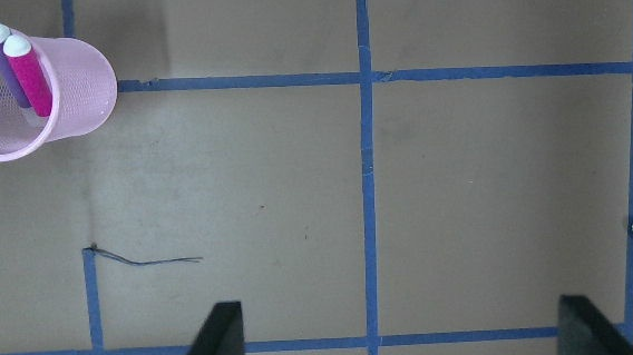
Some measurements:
In the wrist image, what vertical offset does the pink pen located at x=28, y=79 have from the end effector's pointing axis?

66 mm up

Gripper-to-cup located at x=78, y=95 alignment offset, please.

212 mm to the left; 55 mm up

The pink pen located at x=28, y=79 sideways from the fingers: how far?

232 mm to the left

Tell me how much farther the gripper must advance to line up with the cup located at x=78, y=95.

Roughly 214 mm

What's the forward offset of the pink pen located at x=28, y=79 from the fingertips along the tool axis?

Roughly 191 mm

